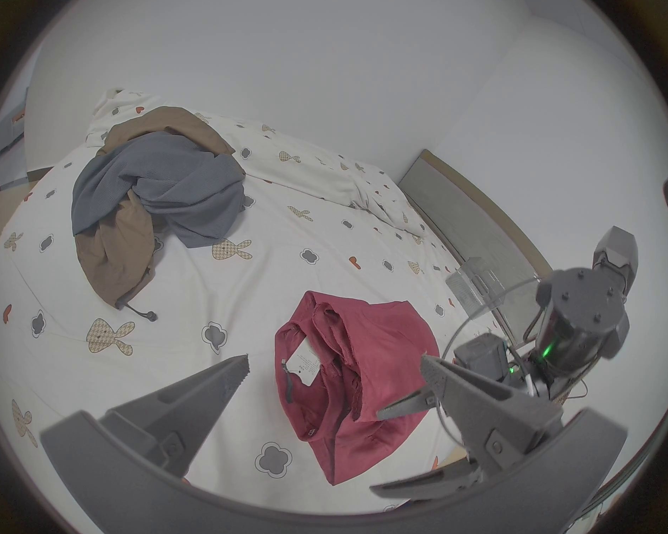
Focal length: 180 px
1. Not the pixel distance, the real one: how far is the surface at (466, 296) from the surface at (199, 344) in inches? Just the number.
34.5
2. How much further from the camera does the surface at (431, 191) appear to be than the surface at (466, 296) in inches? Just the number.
21.1
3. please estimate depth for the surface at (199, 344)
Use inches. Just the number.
7.9
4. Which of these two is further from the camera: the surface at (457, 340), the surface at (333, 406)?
surface at (457, 340)
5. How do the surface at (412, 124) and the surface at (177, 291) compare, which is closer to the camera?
surface at (177, 291)
